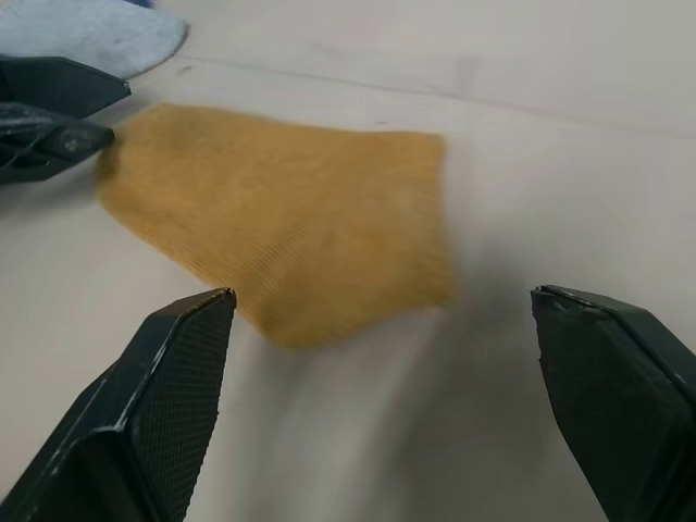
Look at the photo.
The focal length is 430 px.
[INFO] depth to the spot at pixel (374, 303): 122mm
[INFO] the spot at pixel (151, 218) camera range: 172mm
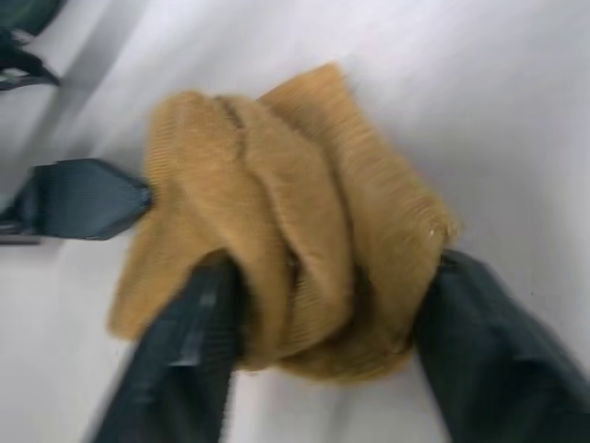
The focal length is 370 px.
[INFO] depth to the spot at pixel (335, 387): 86mm
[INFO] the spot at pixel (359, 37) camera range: 132mm
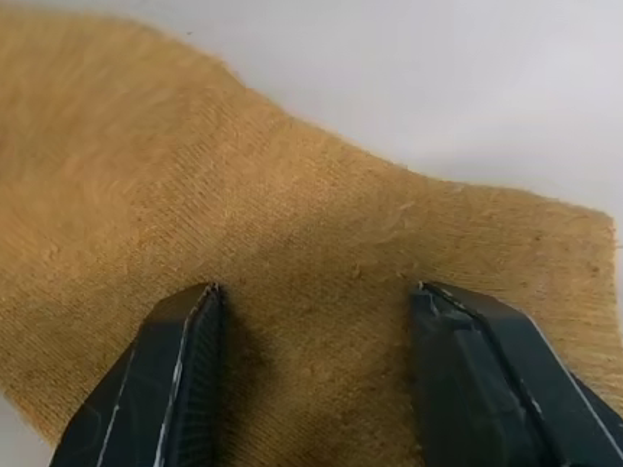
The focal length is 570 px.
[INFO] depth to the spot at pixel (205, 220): 104mm
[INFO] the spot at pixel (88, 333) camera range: 90mm
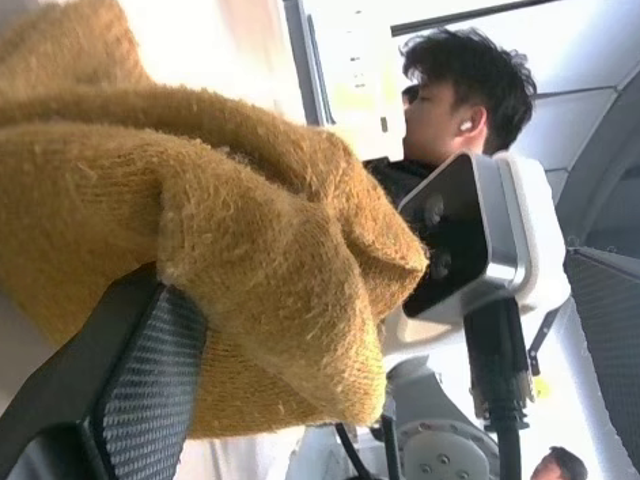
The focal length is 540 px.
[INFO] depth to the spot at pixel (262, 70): 424mm
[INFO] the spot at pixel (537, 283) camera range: 138mm
